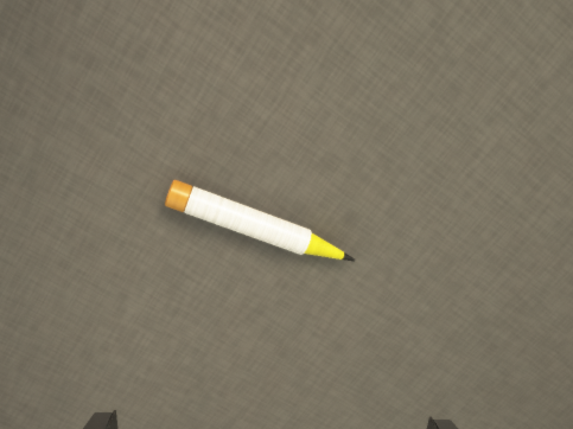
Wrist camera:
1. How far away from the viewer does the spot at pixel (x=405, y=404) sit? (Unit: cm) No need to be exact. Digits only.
35
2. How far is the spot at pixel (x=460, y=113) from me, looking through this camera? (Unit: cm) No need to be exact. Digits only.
29
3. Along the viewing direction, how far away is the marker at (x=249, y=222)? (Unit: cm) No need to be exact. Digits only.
27
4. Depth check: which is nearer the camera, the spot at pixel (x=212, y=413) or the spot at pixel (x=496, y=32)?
spot at pixel (x=496, y=32)
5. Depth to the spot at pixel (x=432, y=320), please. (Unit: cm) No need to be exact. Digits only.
33
